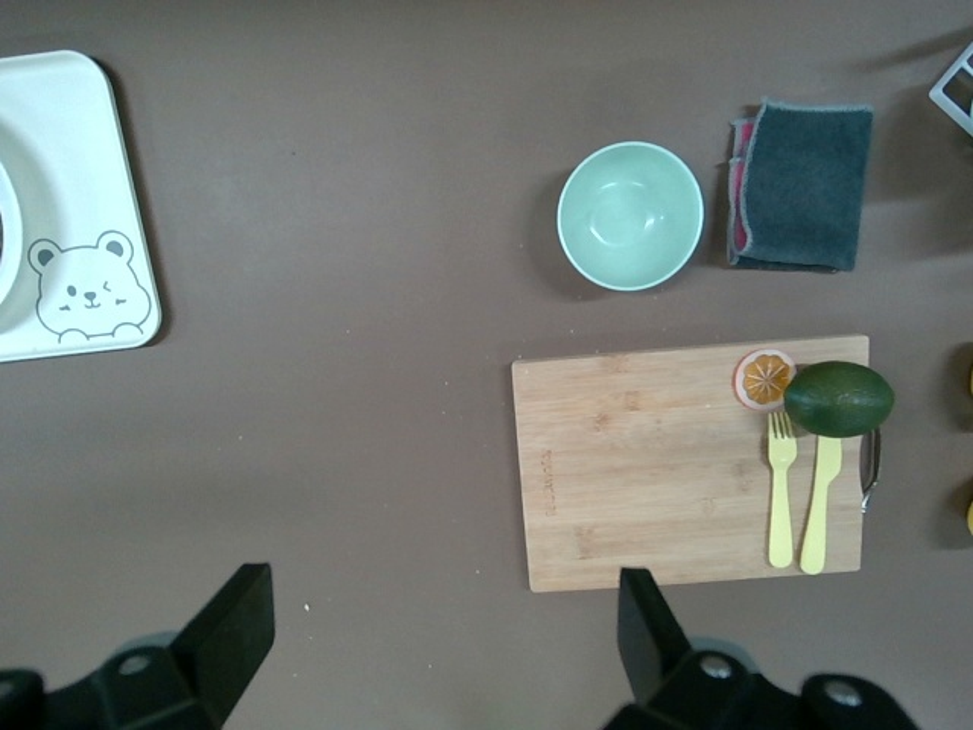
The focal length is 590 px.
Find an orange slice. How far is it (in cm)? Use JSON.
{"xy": [765, 373], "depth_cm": 53.9}
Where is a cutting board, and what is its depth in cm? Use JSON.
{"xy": [643, 455], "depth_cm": 56.3}
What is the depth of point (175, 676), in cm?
10.5
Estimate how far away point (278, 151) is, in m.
0.53
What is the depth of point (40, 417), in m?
0.59
